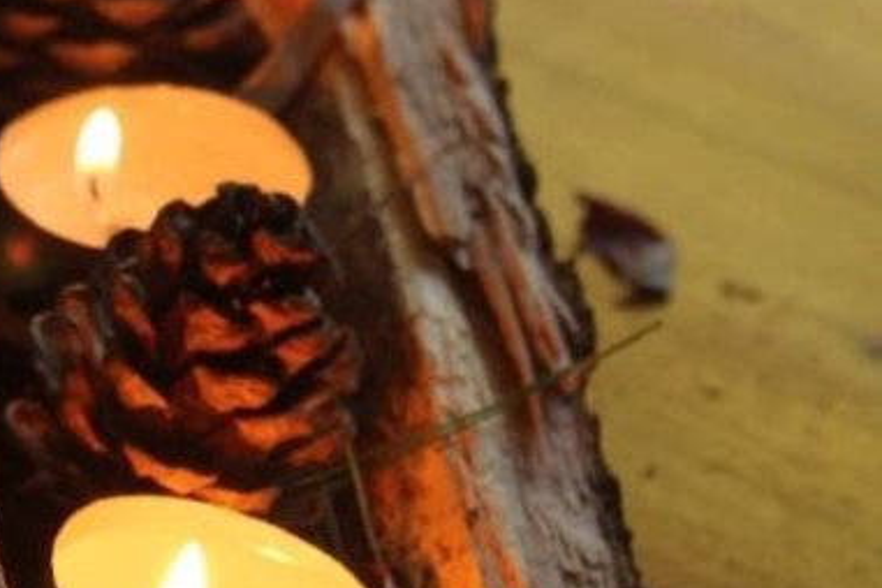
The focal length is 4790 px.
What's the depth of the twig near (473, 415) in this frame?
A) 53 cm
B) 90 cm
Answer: A)
